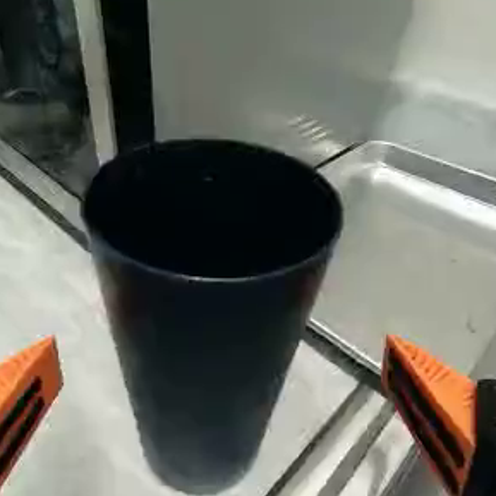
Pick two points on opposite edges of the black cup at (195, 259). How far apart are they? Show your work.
Real size ~ 12.6 cm
Opposite edges: (137, 420), (238, 143)
Size in pixels = sqrt((238 - 137)**2 + (420 - 143)**2) = 295 px
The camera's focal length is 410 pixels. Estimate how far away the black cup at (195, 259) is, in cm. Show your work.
Depth = focal length * real size / size in pixels = 410 * 12.6 / 295 = 17.5 cm
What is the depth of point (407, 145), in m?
0.51
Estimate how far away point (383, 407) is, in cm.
25.9
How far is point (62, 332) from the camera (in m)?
0.30
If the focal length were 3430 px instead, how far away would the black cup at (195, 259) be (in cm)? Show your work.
Depth = focal length * real size / size in pixels = 3430 * 12.6 / 295 = 146.5 cm
